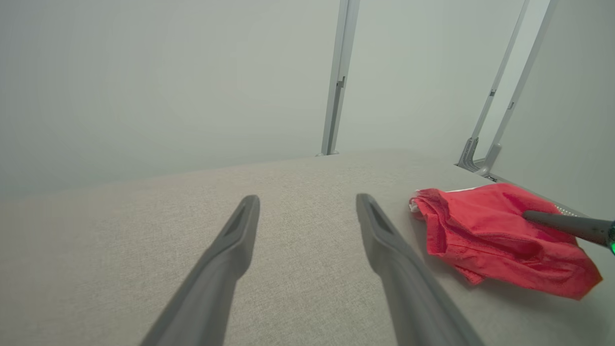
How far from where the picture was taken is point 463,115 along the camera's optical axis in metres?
1.230

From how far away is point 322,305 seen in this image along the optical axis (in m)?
0.199

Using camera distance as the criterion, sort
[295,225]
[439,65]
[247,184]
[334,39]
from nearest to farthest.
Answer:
[295,225], [247,184], [334,39], [439,65]

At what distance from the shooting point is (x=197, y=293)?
0.060 m

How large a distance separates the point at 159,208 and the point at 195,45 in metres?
0.460

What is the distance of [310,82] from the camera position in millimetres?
772

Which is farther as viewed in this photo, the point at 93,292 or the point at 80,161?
the point at 80,161

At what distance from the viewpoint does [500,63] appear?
118.0 cm

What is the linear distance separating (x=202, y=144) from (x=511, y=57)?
4.792ft

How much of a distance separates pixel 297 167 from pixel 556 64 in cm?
128.3

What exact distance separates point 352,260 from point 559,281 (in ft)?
0.639

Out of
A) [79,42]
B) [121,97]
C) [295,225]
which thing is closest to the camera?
[295,225]

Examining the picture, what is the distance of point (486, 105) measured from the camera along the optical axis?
127.9cm

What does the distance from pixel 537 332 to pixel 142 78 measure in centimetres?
78.6

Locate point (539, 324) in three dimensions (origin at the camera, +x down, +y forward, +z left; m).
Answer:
(0.145, 0.212, -0.222)

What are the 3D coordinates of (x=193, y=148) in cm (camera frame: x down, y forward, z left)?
(-6.7, 68.9, 31.7)

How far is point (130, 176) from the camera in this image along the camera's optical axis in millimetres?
638

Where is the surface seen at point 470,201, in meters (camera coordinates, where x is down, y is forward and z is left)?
(0.034, 0.287, -0.197)

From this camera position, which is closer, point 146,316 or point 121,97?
point 146,316

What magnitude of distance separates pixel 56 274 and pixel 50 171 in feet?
1.739

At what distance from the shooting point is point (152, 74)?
1.880ft

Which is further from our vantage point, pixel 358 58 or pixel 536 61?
pixel 536 61

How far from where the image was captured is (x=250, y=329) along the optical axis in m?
0.177
